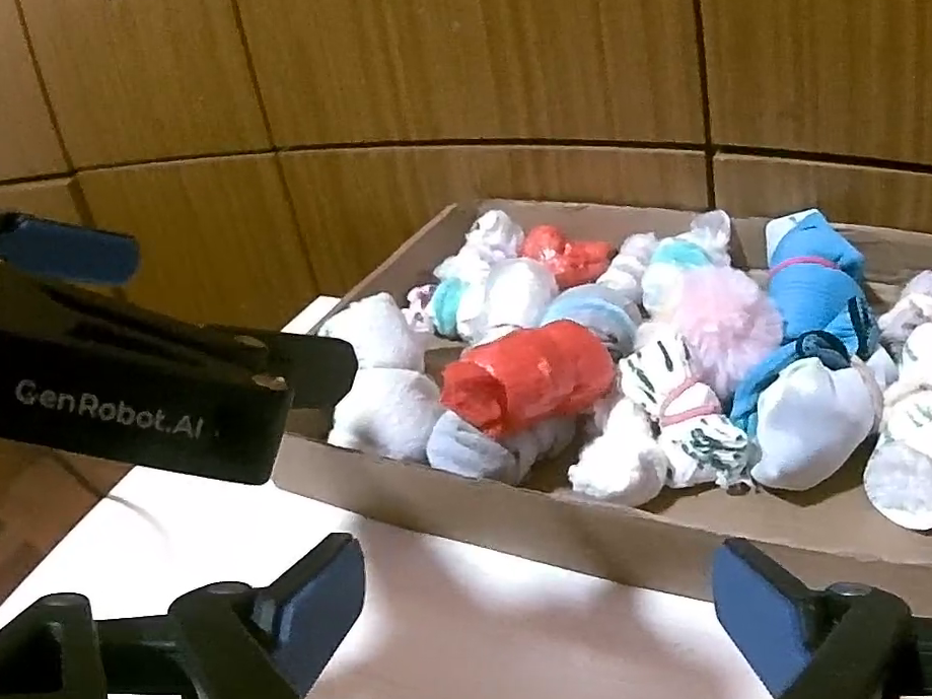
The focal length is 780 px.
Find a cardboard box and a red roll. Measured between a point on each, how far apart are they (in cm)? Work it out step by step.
Cardboard box: at (481, 514), depth ≈ 29.0 cm
Red roll: at (525, 377), depth ≈ 29.6 cm
Difference across the image ≈ 5.4 cm
Depth difference = 29.6 − 29.0 = 0.6 cm
Total distance = √(difference across the image² + depth difference²) = √(5.4² + 0.6²) = 5.4 cm
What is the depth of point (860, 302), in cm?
31.1
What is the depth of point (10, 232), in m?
0.190
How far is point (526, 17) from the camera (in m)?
0.382
